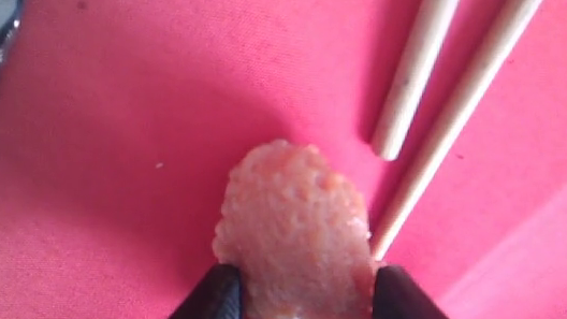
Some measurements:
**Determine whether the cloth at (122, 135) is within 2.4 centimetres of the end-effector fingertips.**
No

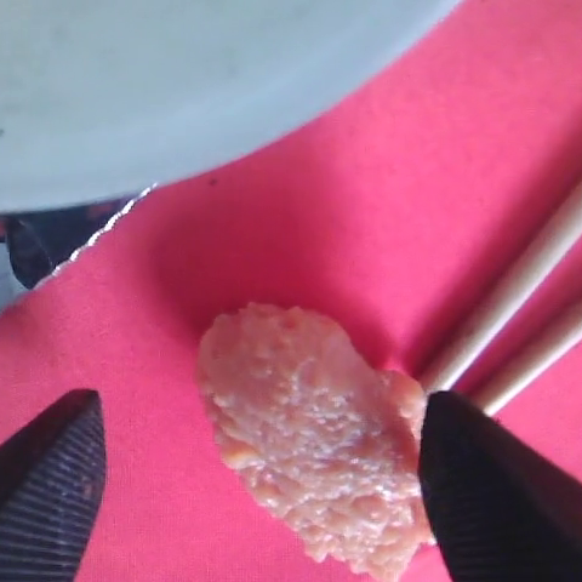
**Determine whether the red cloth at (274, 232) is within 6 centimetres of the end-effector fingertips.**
Yes

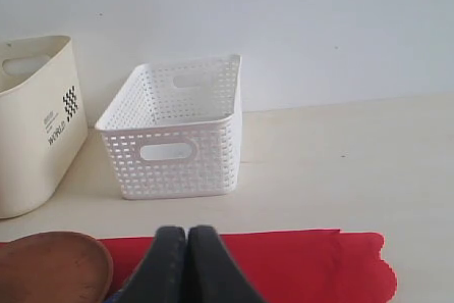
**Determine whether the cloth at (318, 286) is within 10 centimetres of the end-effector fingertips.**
No

